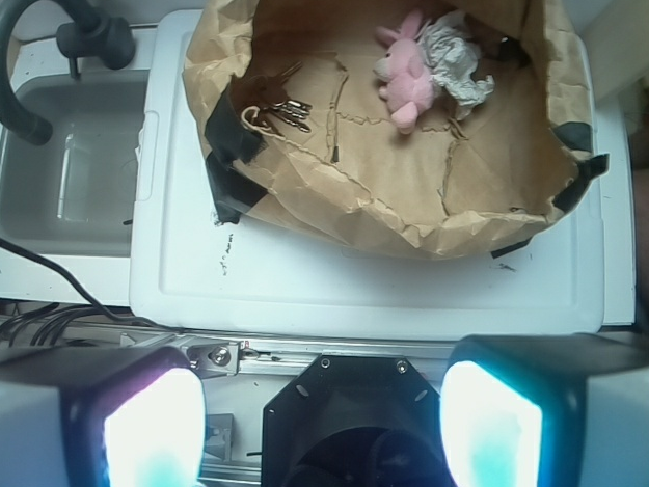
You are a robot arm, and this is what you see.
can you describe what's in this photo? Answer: a crumpled brown paper bag with a pink soft toy, some white crumpled paper and small metal items sits on a white surface beside a grey sink, with gripper parts along the bottom.
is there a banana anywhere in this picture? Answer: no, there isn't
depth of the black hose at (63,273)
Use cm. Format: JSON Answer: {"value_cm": 28.2}
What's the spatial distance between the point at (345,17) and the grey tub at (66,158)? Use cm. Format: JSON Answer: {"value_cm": 30.9}
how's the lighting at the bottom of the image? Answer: two spots there are very bright and blown out, with a cyan and purple tint.
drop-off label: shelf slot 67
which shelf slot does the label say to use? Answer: slot 67
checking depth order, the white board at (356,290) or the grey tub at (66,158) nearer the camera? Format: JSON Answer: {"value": "white board"}
